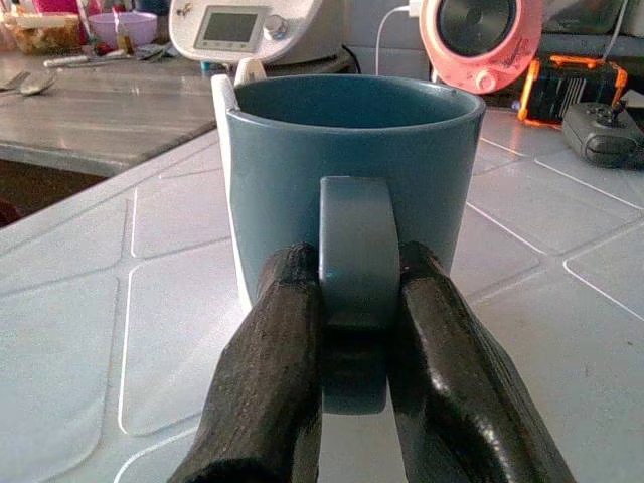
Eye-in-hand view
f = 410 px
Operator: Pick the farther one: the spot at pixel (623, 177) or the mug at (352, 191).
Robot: spot at pixel (623, 177)
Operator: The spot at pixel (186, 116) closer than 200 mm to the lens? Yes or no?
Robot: No.
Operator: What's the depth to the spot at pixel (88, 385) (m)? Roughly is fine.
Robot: 0.14
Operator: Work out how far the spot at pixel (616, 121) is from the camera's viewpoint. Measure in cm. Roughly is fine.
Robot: 31
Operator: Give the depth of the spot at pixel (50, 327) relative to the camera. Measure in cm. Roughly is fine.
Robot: 16
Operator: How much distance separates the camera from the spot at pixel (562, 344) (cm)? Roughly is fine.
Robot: 15
